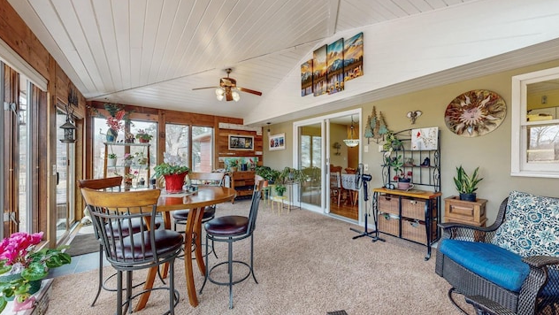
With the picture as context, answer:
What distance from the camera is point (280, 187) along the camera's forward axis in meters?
5.10

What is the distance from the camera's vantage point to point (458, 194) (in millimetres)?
3022

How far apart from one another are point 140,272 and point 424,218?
3439 millimetres

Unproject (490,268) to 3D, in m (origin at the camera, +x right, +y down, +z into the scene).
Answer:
(1.55, 0.81, 1.64)

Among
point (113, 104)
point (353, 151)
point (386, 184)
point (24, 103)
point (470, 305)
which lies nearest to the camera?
point (470, 305)

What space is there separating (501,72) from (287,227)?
3.57 metres

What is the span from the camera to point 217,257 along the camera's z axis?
2.79 m

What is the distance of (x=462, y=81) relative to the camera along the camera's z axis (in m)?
2.92

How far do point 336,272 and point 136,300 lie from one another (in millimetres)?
1922

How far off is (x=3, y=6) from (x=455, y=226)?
4194 mm

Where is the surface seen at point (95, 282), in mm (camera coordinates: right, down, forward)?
(-1838, 1248, 2252)

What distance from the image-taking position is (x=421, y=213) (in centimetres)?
294

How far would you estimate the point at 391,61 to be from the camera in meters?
3.03

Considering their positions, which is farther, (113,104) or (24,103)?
(113,104)

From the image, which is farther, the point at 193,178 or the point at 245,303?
the point at 193,178

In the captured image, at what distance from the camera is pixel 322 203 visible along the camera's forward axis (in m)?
4.98

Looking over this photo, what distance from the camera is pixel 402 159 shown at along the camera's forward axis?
3497 mm

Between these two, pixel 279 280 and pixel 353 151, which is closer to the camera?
pixel 279 280

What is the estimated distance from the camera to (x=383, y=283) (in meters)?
2.20

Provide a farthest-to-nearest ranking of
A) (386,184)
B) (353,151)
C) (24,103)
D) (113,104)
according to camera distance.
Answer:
(353,151), (113,104), (386,184), (24,103)

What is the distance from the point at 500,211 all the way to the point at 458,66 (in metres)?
1.56

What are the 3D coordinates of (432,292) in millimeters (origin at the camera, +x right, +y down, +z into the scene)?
(1402, 1238, 2060)

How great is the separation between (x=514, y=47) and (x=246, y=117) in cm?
559
